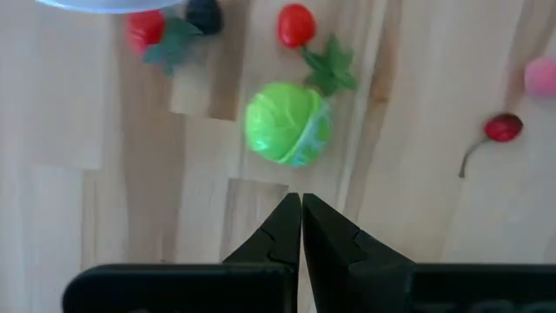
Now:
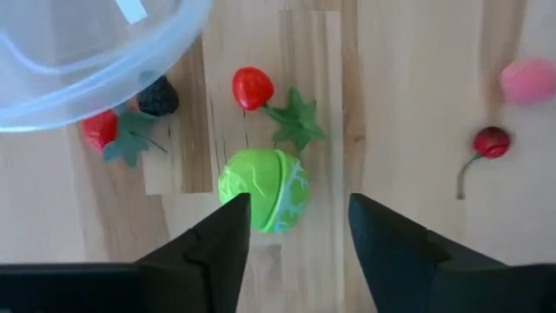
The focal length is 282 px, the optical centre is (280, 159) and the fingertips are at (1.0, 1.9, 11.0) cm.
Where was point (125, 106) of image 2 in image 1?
[174, 12]
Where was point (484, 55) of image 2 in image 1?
[516, 44]
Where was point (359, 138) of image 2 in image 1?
[382, 100]
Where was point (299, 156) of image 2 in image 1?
[326, 100]
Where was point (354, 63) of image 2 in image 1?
[395, 25]
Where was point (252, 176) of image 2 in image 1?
[285, 105]
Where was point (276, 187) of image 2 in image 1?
[303, 121]
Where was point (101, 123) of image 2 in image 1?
[147, 24]
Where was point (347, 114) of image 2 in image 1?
[377, 74]
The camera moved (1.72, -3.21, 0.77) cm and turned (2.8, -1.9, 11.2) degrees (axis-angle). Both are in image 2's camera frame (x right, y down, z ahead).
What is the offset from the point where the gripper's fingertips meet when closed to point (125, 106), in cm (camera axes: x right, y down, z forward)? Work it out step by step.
In image 1: (174, 12)
Lens distortion: small
Without the rotation = (174, 12) rotated by (-2.8, 1.9, -11.2) degrees = (162, 52)
Parallax in y = 52 - 106 = -54 px
Pixels from centre = 52 - 159 = -107 px
Depth = (focal length * move down - pixels from centre * move ahead) / parallax = (282 * (-3.21) - (-107) * 0.77) / (-54) = (-905.22 - (-82.39)) / (-54) = -822.83 / (-54) = 15.2 cm
Right of the camera = (x - centre x) * depth / focal length = (125 - 280) * 15.2 / 282 = -8.4 cm
Down from the camera = (y - centre y) * depth / focal length = (106 - 159) * 15.2 / 282 = -2.9 cm
From the fingertips = (right, down, depth) - fingertips = (-8.4, -2.9, 15.2) - (1.0, 1.9, 11.0) = (-9.4, -4.8, 4.2) cm
Would closing now pinch that exact spot? no
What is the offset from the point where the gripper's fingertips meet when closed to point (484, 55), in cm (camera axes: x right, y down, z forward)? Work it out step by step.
In image 1: (516, 44)
Lens distortion: small
Without the rotation = (516, 44) rotated by (-2.8, 1.9, -11.2) degrees = (501, 12)
Parallax in y = 12 - 55 = -43 px
Pixels from centre = 12 - 159 = -147 px
Depth = (focal length * move down - pixels from centre * move ahead) / parallax = (282 * (-3.21) - (-147) * 0.77) / (-43) = (-905.22 - (-113.19)) / (-43) = -792.03 / (-43) = 18.4 cm
Right of the camera ~ 13.5 cm
Down from the camera ~ -6.9 cm
From the fingertips = (right, down, depth) - fingertips = (13.5, -6.9, 18.4) - (1.0, 1.9, 11.0) = (12.5, -8.8, 7.4) cm
Would closing now pinch that exact spot? no
